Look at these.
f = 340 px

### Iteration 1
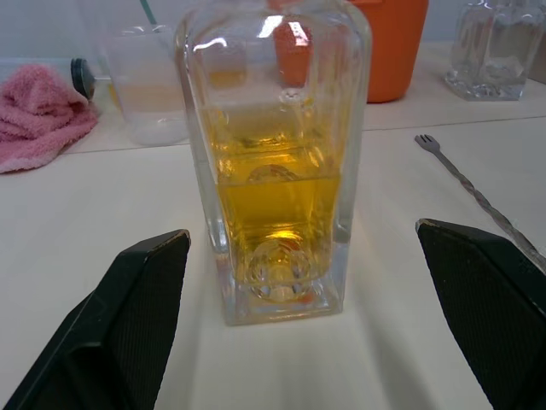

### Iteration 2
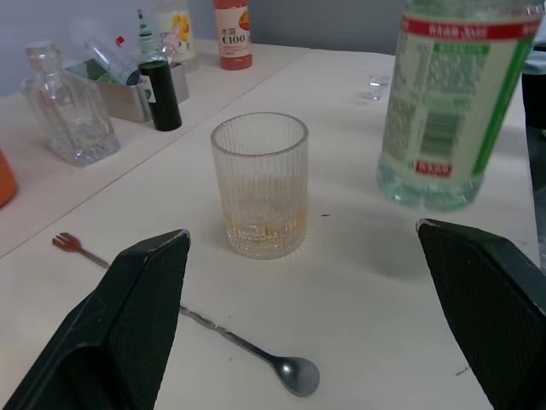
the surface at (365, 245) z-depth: 27 cm.
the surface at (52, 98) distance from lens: 34 cm.
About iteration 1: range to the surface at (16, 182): 26 cm.
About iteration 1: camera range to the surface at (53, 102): 31 cm.
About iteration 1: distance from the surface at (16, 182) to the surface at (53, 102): 9 cm.
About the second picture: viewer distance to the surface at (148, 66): 40 cm.
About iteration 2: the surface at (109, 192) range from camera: 35 cm.
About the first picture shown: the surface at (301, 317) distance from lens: 14 cm.
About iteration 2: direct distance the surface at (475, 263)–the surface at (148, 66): 42 cm.
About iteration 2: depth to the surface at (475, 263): 7 cm.
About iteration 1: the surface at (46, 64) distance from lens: 33 cm.
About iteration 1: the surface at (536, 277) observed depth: 6 cm.
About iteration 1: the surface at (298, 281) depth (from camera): 14 cm.
